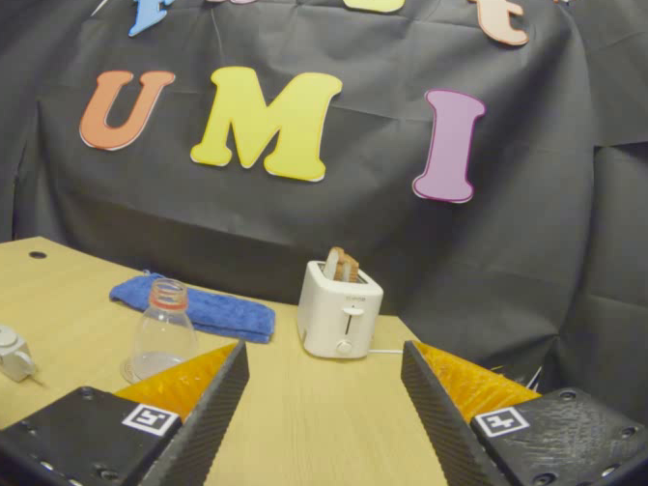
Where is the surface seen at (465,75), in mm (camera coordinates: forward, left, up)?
(629, -371, 480)

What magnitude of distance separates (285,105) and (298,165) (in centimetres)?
18.3

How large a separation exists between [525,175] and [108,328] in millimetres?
984

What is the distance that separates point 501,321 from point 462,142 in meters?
0.52

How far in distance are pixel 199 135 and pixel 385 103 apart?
49.6 centimetres

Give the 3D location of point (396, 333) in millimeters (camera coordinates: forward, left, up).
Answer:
(712, -173, -254)

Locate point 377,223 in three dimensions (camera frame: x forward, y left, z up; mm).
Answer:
(729, -127, 51)

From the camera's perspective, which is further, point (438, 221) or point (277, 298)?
point (277, 298)

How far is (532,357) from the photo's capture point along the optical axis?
0.64 meters

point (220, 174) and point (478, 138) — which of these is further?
point (220, 174)

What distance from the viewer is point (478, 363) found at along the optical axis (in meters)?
0.69

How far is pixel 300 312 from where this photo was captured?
2.175 feet

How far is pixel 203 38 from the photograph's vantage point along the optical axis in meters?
0.70

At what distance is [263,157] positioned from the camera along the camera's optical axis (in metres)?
0.73

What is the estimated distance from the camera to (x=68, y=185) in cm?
75.7

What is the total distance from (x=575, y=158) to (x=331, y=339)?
0.77 metres

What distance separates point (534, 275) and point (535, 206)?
19.7 centimetres

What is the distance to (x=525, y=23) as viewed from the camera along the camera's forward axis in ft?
1.76

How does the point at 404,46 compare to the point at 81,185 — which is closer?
the point at 404,46

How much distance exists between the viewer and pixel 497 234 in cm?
67.4

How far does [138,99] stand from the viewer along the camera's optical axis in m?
0.74
